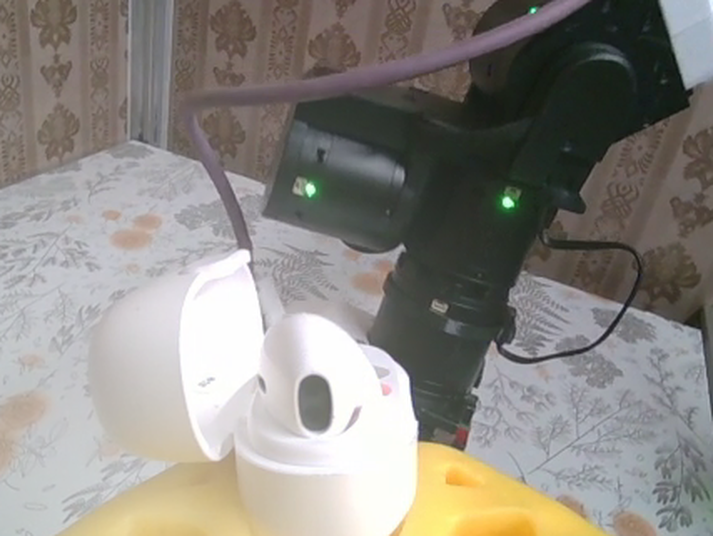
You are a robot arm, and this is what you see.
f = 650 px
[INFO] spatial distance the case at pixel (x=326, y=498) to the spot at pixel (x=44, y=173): 74.8 cm
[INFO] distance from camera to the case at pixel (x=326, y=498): 6.6 cm
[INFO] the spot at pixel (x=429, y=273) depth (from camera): 29.8 cm
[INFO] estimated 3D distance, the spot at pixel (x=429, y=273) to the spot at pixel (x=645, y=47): 12.4 cm
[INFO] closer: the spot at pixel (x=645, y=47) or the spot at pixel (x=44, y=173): The spot at pixel (x=645, y=47)
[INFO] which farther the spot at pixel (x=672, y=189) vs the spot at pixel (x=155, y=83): The spot at pixel (x=155, y=83)
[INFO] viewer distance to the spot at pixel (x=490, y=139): 25.9 cm
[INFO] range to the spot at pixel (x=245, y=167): 87.8 cm
